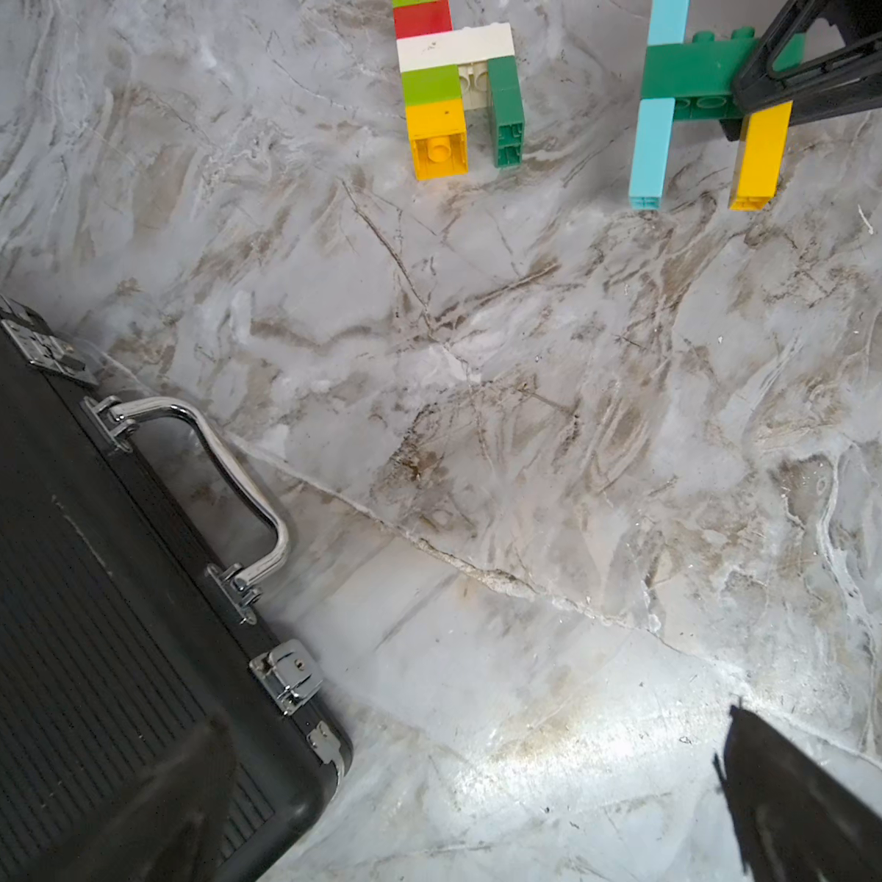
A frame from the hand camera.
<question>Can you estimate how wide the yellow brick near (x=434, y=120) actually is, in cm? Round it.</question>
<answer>3cm</answer>
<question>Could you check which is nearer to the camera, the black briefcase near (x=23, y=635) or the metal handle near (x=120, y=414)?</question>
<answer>the black briefcase</answer>
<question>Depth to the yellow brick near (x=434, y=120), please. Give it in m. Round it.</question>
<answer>0.27m</answer>
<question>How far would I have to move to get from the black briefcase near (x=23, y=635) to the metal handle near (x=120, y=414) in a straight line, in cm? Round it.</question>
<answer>10cm</answer>
